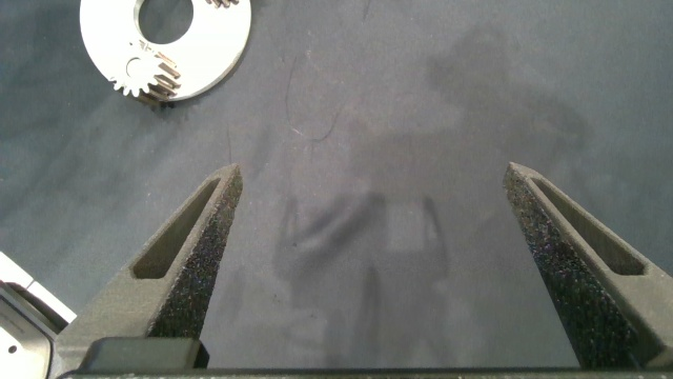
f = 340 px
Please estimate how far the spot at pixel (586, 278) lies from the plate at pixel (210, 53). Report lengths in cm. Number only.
28.4
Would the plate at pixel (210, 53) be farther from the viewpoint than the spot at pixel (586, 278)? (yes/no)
Yes.
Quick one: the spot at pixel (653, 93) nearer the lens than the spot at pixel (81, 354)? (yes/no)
No.
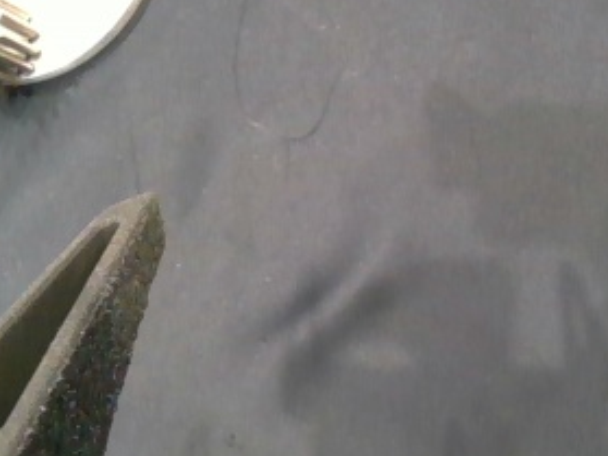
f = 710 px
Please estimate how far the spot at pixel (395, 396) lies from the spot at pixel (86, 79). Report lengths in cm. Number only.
19.1
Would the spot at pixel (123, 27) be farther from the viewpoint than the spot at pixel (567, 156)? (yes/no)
Yes.
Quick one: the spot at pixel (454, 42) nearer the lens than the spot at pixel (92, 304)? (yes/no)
No.
